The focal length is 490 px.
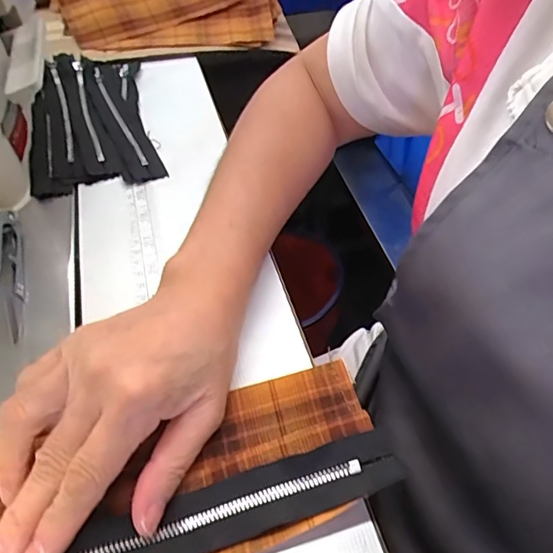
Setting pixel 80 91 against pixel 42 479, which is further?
pixel 80 91

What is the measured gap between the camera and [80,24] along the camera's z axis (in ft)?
1.77

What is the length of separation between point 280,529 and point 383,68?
0.859 feet

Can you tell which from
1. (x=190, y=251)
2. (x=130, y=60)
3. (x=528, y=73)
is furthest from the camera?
(x=130, y=60)

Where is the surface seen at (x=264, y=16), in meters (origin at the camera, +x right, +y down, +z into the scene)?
(-0.012, -0.289, 0.542)

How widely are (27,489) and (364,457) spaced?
0.14 metres

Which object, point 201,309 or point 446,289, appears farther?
point 201,309

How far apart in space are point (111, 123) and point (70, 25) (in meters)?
0.20

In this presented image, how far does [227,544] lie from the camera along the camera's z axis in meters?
0.21

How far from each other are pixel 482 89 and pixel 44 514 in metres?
0.27

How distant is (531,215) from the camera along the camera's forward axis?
0.614 feet

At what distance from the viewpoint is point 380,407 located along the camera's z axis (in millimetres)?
350

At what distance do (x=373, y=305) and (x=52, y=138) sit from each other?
81.8 cm

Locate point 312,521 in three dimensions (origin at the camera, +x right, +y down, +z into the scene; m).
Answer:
(0.016, 0.104, 0.206)

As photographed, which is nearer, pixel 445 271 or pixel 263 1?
pixel 445 271

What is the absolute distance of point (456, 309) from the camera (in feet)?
0.69

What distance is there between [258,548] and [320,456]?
0.04 m

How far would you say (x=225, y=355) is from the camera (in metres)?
0.24

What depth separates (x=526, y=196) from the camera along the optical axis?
0.19 meters

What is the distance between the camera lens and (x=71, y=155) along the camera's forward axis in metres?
0.40

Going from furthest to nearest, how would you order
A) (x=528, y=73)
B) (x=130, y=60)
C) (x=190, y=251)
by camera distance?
(x=130, y=60) → (x=190, y=251) → (x=528, y=73)

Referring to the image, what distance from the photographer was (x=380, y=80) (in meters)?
0.30

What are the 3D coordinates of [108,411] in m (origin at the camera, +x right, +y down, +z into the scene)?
(-0.068, 0.056, 0.206)
